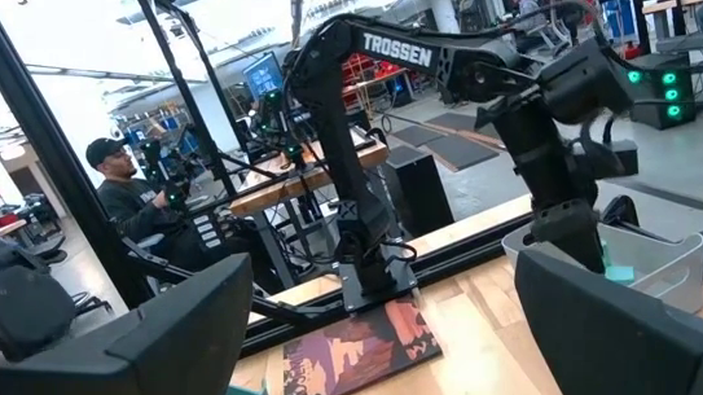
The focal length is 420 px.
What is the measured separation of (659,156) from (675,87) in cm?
70.9

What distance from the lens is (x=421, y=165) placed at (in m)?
2.546

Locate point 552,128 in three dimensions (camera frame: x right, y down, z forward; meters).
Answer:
(0.216, -0.074, 0.447)

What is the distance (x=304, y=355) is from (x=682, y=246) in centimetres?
50.4

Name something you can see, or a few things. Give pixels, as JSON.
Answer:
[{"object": "person", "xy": [115, 179]}]

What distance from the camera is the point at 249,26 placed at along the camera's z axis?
4672 mm

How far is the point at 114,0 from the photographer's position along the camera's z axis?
4035 mm

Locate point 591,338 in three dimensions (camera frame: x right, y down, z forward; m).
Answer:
(0.046, 0.027, 0.079)

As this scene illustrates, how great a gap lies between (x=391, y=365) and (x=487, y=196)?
2.701 metres

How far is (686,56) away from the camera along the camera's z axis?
9.959 feet

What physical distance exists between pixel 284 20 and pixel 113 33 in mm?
1786

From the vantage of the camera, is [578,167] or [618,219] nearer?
[578,167]

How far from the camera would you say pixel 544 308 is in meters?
0.094

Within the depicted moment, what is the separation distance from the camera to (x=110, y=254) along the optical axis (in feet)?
2.077

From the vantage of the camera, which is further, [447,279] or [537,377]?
[447,279]

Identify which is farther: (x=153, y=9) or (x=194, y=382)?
(x=153, y=9)

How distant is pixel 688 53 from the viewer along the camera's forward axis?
316.1 cm

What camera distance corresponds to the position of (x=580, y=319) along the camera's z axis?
82mm
